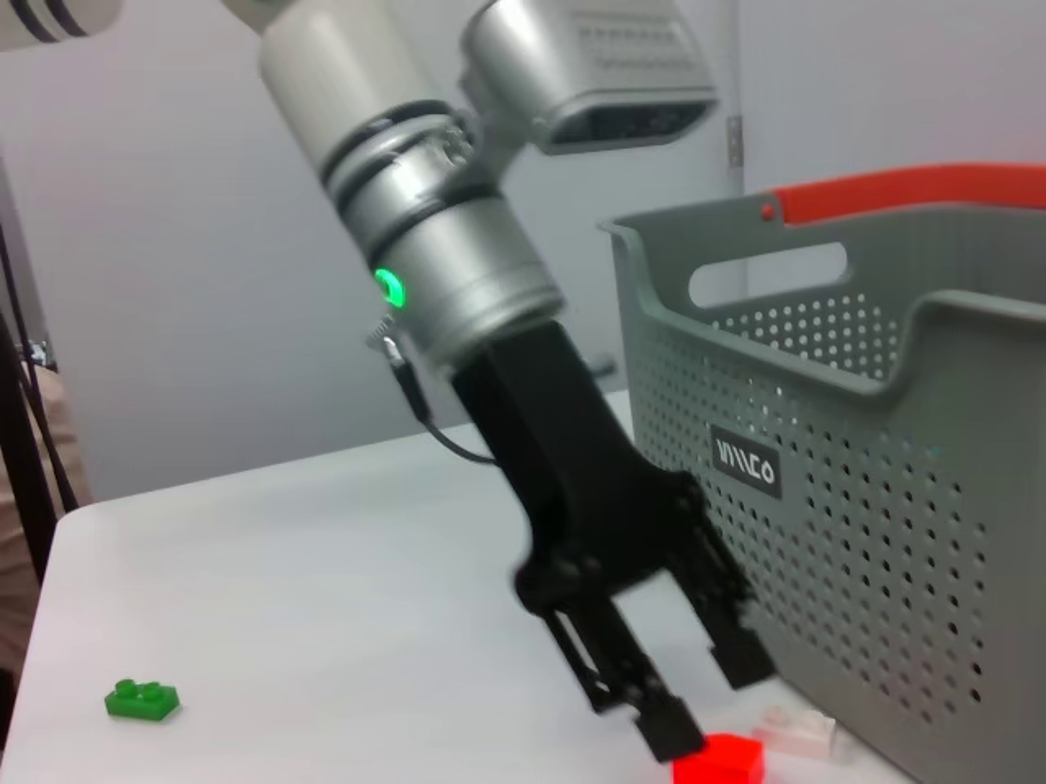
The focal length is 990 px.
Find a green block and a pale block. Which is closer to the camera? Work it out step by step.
Green block: pixel (143, 701), depth ≈ 48.4 cm
Pale block: pixel (796, 735), depth ≈ 42.2 cm
Depths: 42.2 < 48.4
Closer: pale block
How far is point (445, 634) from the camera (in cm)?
53.3
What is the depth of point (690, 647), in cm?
49.6
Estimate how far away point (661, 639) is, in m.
0.505
